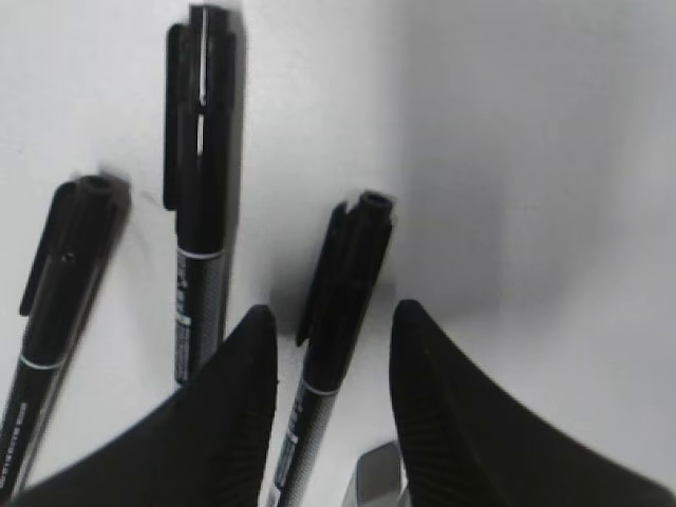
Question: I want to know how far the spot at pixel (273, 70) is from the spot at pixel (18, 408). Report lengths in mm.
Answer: Somewhere around 103 millimeters.

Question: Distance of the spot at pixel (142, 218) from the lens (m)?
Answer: 0.111 meters, roughly.

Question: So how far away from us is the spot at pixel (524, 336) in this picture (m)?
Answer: Maybe 0.119 meters.

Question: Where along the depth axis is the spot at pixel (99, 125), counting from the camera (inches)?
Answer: Roughly 4.0 inches from the viewpoint.

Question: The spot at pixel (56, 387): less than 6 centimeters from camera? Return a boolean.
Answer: false

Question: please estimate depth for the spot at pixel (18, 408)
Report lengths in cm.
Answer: The depth is 12.7 centimeters.

